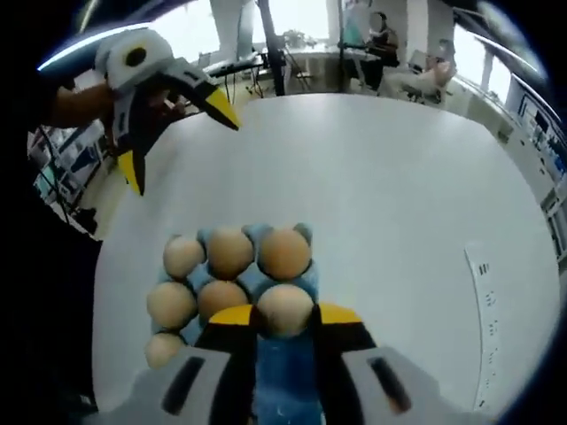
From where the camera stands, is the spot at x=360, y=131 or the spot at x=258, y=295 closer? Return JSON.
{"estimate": "spot at x=258, y=295"}
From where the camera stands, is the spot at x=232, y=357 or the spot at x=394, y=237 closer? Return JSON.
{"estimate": "spot at x=232, y=357"}
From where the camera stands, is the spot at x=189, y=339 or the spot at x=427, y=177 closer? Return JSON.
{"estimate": "spot at x=189, y=339"}
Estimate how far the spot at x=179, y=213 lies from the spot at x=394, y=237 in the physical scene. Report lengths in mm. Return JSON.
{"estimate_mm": 258}
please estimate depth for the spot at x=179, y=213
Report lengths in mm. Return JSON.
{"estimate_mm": 216}
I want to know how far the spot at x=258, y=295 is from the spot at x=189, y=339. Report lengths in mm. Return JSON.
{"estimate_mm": 66}
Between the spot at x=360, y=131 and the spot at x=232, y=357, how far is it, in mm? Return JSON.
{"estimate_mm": 345}
